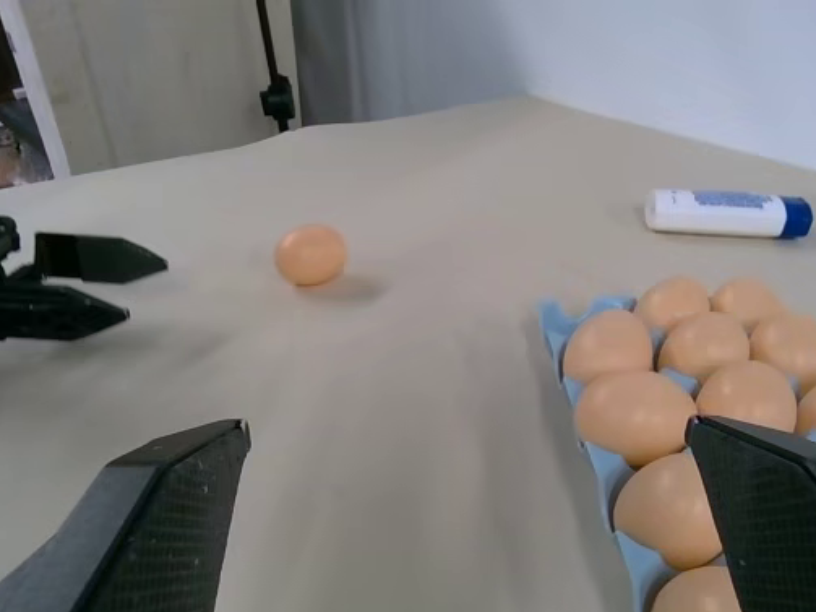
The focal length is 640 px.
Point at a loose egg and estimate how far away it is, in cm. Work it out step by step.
Pixel: (313, 254)
Endpoints: (274, 256), (346, 256)
Apparent span = 346 - 274 = 72 px
Real span ≈ 4.8 cm
Depth = focal length * real span / apparent span = 640 * 4.8 / 72 = 42.7 cm
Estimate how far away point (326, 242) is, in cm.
43.3
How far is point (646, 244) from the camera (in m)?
0.517
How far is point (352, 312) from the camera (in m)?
0.418
